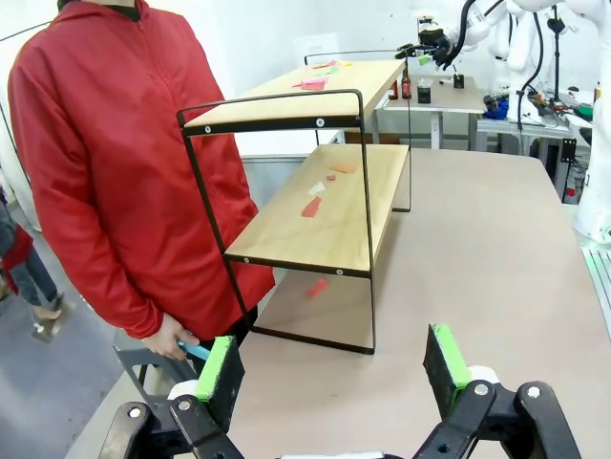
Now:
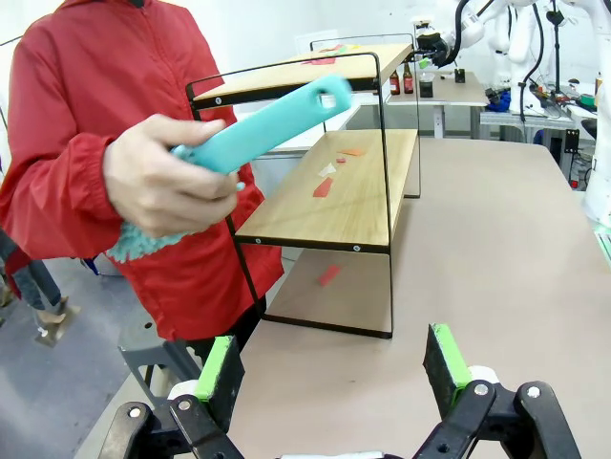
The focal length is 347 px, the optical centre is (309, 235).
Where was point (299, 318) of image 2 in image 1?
[286, 332]
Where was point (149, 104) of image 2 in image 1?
[146, 122]
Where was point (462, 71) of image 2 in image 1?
[461, 76]
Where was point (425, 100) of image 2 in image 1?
[422, 106]
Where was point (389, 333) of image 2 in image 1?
[372, 349]
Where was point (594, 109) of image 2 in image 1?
[591, 119]
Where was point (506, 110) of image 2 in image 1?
[503, 118]
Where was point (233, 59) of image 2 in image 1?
[231, 61]
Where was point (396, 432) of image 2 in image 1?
[373, 445]
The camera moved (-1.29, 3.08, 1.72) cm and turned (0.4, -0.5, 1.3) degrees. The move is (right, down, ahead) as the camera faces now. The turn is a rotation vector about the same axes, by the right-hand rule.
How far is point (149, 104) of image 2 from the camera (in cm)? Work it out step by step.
Same point in image 1: (146, 122)
Lens distortion: too large to triangulate
Depth by eye ≈ 47.5 cm
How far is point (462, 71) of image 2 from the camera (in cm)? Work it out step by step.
Same point in image 1: (461, 76)
Lens distortion: too large to triangulate
Depth by eye ≈ 214.2 cm
